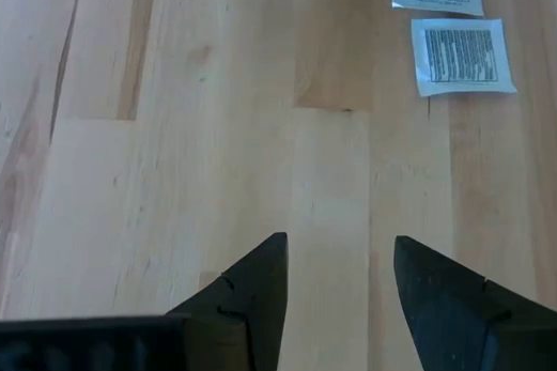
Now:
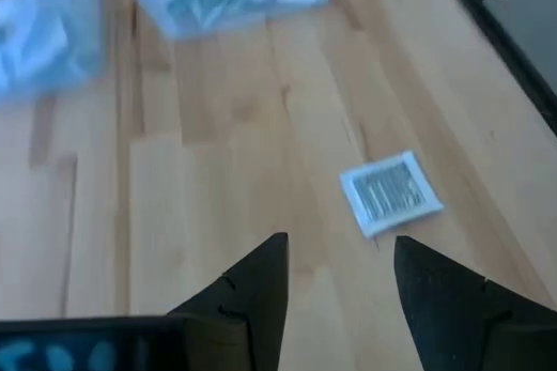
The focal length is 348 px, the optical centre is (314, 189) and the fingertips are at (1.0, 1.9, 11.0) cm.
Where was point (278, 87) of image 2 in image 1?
out of view
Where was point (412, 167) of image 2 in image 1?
[495, 39]
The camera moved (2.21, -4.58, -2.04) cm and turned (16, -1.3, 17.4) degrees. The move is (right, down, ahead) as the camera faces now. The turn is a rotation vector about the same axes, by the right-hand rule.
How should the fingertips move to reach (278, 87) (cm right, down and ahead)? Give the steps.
Match in image 1: out of view, so can't triangulate
Estimated depth ≈ 29.7 cm
Right of the camera = (x - centre x) × depth / focal length = (278 - 314) × 29.7 / 348 = -3.1 cm
Down from the camera = (y - centre y) × depth / focal length = (87 - 189) × 29.7 / 348 = -8.7 cm
From the fingertips = (right, down, depth) - fingertips = (-3.1, -8.7, 29.7) - (1.0, 1.9, 11.0) = (-4.1, -10.6, 18.7) cm
Between the fingers? no
